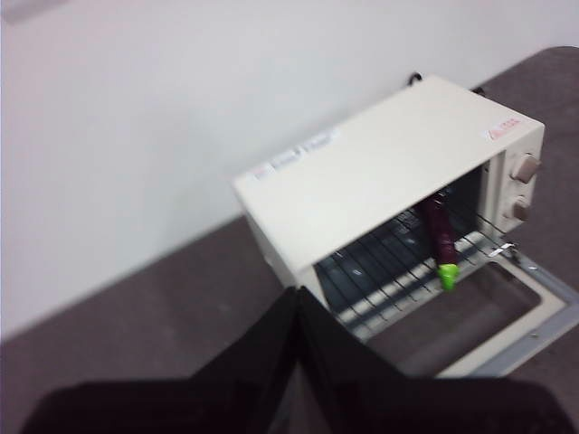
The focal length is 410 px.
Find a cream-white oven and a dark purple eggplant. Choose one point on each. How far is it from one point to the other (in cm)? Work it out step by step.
Cream-white oven: pixel (380, 167), depth: about 52.8 cm
Dark purple eggplant: pixel (439, 230), depth: about 55.0 cm
Difference across the image: about 11.6 cm
Depth difference = 55.0 - 52.8 = 2.2 cm
Straight-line distance = sqrt(difference across the image^2 + depth difference^2) = sqrt(11.6^2 + 2.2^2) = 11.8 cm
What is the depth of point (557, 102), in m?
0.85
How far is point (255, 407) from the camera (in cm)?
7.0
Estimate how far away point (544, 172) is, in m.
0.72
